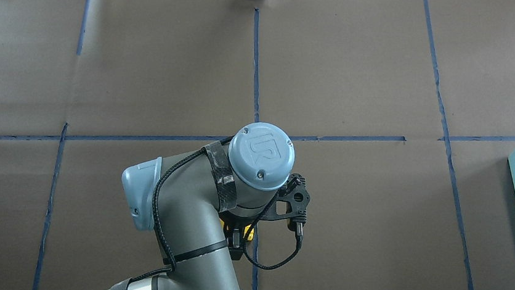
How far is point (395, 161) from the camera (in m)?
0.885
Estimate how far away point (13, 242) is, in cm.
81.7
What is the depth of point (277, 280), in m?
0.795
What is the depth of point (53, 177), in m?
0.861
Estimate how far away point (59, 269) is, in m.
0.796
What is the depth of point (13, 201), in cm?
84.6
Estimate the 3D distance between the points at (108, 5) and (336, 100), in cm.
58.3
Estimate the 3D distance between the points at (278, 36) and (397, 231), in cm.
51.1
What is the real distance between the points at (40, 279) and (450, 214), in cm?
78.7
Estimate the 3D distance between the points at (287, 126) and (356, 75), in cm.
20.2
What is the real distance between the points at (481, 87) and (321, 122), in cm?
36.4
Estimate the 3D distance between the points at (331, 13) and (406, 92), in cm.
26.6
